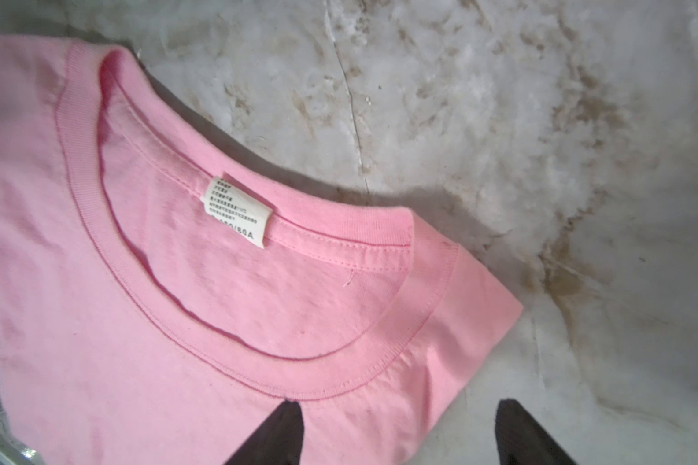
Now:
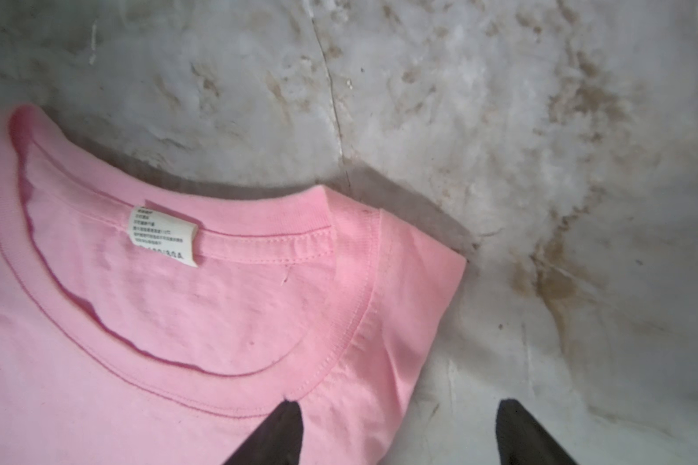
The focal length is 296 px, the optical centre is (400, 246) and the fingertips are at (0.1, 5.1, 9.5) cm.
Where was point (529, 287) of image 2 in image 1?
[537, 284]
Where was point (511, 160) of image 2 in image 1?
[518, 166]
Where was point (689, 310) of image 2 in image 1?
[692, 304]
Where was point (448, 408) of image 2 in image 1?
[462, 401]
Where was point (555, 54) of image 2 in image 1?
[557, 69]
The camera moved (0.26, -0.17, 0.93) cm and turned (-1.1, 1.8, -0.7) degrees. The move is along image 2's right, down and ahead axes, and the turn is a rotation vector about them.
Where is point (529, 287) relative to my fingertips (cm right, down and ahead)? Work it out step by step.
In image 1: (537, 284)
Lens distortion: small
Without the rotation = (537, 284) rotated by (1.1, -1.8, 0.7) degrees = (525, 279)
Disparity in y = 279 - 287 = -8 px, too small to triangulate
Estimated depth ≈ 11.3 cm
Right of the camera = (x - centre x) · depth / focal length = (529 - 400) · 11.3 / 296 = 4.9 cm
Down from the camera = (y - centre y) · depth / focal length = (287 - 246) · 11.3 / 296 = 1.6 cm
From the fingertips = (right, down, depth) - fingertips = (4.9, 1.6, 11.3) - (0.1, 5.1, 9.5) = (4.8, -3.5, 1.8) cm
Between the fingers? no
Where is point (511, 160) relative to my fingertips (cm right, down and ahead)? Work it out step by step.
In image 1: (518, 166)
Lens distortion: small
Without the rotation = (518, 166) rotated by (1.1, -1.8, 0.7) degrees = (509, 162)
Disparity in x = 509 - 511 = -2 px, too small to triangulate
Estimated depth ≈ 10.6 cm
Right of the camera ≈ 4.0 cm
Down from the camera ≈ -2.9 cm
From the fingertips = (right, down, depth) - fingertips = (4.0, -2.9, 10.6) - (0.1, 5.1, 9.5) = (3.9, -8.0, 1.1) cm
Between the fingers? no
